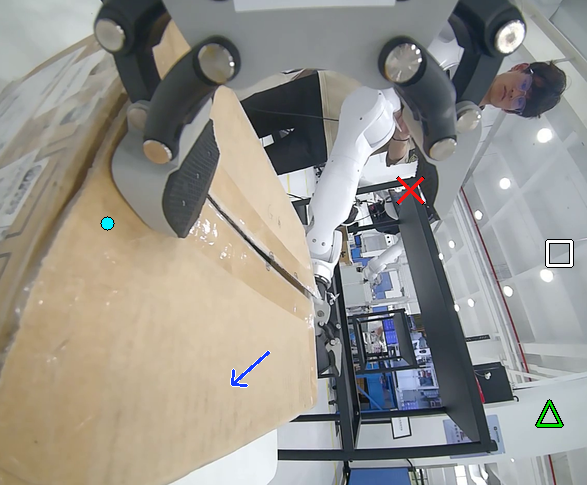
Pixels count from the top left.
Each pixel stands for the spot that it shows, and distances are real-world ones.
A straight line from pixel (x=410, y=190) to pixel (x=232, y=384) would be 834 mm long.
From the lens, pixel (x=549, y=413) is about 2691 mm away.
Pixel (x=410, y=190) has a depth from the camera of 811 mm.
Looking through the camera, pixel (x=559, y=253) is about 3334 mm away.
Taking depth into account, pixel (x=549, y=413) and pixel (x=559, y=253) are 2160 mm apart.
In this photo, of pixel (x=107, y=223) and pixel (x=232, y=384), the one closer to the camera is pixel (x=107, y=223).
